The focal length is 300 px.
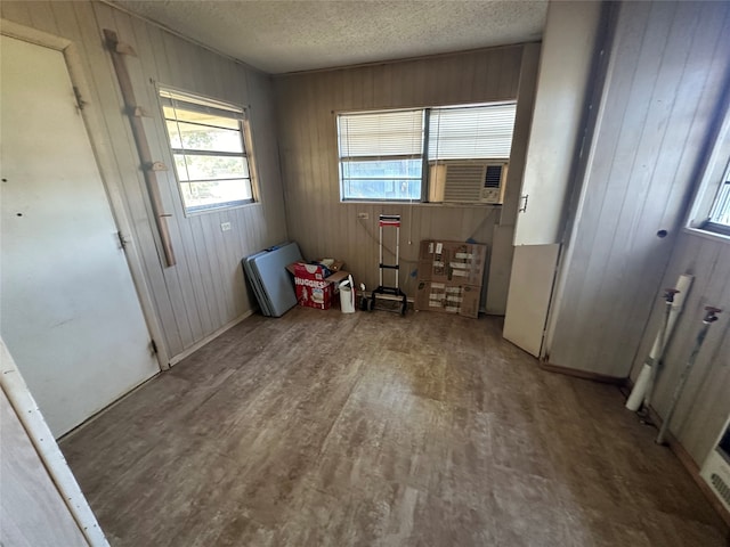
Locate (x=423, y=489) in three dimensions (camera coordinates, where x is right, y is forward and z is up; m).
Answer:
(0.30, 1.54, -1.12)

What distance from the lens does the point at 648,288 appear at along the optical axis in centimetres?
201

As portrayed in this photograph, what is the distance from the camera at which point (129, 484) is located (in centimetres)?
160

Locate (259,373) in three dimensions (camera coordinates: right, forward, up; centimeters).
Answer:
(-87, 245, -83)

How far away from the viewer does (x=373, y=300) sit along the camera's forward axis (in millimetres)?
3508

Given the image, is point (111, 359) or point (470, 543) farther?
point (111, 359)

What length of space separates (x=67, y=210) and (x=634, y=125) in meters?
3.51

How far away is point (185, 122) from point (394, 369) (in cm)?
278

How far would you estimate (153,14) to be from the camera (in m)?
2.06

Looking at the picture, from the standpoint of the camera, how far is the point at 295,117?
349 centimetres

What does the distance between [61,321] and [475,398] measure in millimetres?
2757

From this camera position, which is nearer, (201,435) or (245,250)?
(201,435)

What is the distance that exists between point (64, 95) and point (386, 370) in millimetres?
2817

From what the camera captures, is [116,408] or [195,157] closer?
[116,408]

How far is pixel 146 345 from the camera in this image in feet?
7.77

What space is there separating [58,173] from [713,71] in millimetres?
3763

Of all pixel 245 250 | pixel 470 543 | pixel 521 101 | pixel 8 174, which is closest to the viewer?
pixel 470 543

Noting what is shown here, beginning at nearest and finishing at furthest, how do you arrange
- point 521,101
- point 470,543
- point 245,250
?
point 470,543 → point 521,101 → point 245,250

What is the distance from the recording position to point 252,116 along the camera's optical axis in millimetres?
3203

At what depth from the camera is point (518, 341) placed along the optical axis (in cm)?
272

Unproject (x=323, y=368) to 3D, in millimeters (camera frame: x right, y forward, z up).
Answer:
(-350, 2486, -800)

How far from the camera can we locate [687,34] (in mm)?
1603

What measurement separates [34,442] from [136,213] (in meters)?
1.96
